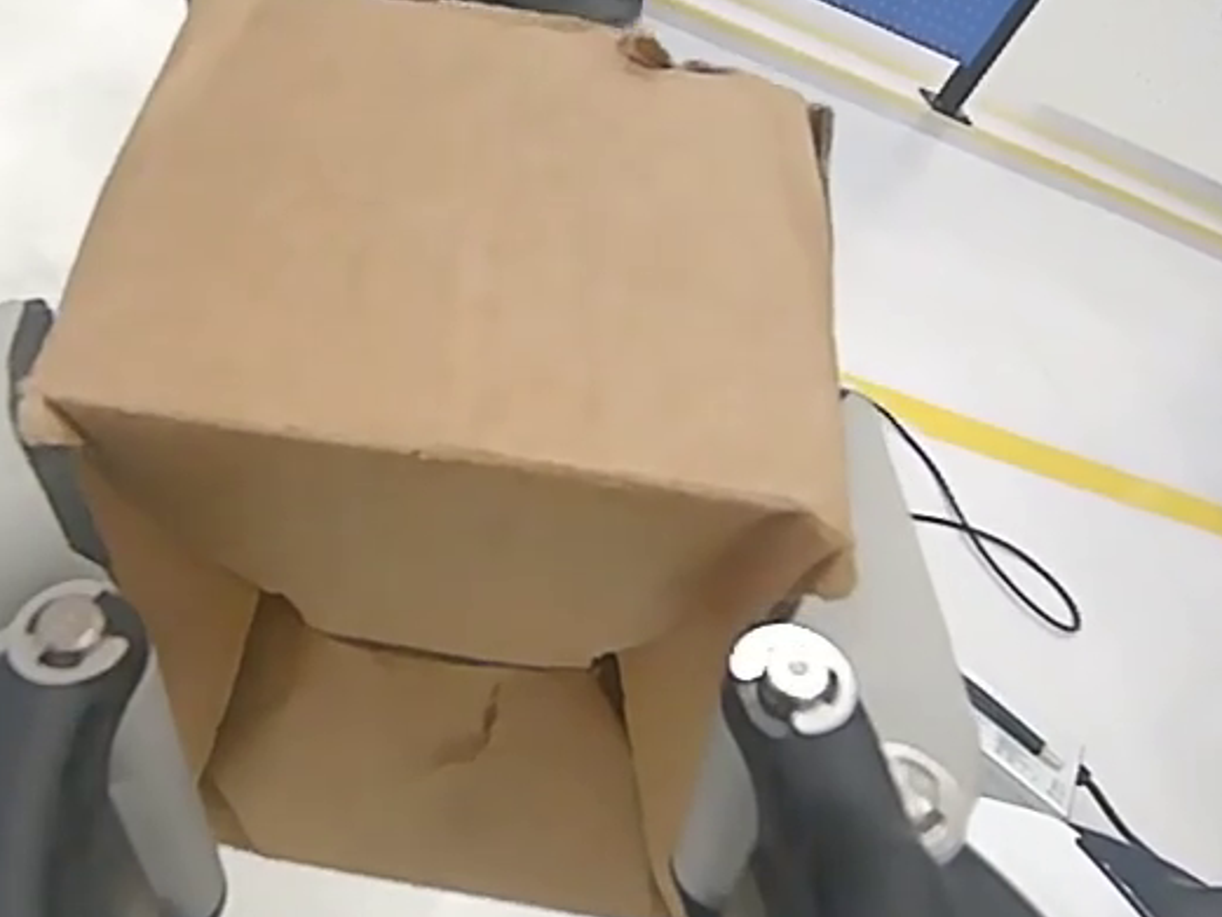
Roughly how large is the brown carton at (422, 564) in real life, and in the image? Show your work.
Physical size ≈ 10.8 cm
Opposite edges: (366, 870), (524, 14)
Size in pixels = sqrt((524 - 366)^2 + (870 - 14)^2) = 870 px
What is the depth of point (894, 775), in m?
0.09
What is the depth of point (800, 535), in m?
0.10
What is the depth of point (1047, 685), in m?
1.53
